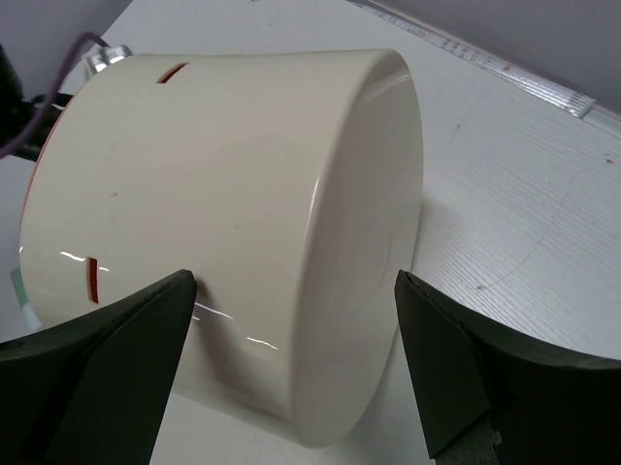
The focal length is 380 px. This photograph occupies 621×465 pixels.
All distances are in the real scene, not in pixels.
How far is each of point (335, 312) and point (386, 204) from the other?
0.079m

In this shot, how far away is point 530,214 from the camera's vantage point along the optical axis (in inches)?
13.31

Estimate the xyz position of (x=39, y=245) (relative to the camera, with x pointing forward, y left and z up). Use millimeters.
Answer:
(193, 140, -4)

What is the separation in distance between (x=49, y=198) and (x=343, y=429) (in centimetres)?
20.2

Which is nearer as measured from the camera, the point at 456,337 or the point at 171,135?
the point at 456,337

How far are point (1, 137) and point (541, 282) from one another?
0.530m

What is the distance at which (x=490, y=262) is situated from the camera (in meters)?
0.339

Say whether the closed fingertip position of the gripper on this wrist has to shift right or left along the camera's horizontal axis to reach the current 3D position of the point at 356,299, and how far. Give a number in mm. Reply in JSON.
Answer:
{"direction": "right", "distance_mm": 30}

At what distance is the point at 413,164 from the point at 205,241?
0.549 feet

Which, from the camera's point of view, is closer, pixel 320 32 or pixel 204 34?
pixel 320 32

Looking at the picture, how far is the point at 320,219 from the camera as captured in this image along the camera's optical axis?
0.140 metres

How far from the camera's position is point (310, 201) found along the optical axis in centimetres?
13.8

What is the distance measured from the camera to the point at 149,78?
20.1cm

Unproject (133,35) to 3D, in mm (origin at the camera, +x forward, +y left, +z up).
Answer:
(664, 314, 359)

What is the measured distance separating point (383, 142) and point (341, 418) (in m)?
0.150

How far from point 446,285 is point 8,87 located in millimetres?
449

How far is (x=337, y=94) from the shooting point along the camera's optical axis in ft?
0.508

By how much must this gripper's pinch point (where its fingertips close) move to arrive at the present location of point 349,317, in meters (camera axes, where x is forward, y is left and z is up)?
(0.041, -0.026, -0.023)

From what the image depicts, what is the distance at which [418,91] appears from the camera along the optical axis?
1.374ft

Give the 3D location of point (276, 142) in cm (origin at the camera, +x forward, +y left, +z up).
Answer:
(15.2, 1.4, 3.8)

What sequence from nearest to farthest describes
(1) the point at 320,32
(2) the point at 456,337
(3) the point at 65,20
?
(2) the point at 456,337, (1) the point at 320,32, (3) the point at 65,20

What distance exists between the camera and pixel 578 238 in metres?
0.319

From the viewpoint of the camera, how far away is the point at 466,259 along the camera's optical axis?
348mm

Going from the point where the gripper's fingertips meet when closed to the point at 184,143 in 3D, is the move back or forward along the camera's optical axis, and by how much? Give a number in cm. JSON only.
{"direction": "forward", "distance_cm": 1.9}

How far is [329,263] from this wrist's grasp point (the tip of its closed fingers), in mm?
16

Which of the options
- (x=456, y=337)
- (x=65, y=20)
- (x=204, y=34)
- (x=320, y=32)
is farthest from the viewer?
(x=65, y=20)

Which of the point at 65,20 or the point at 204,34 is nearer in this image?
the point at 204,34
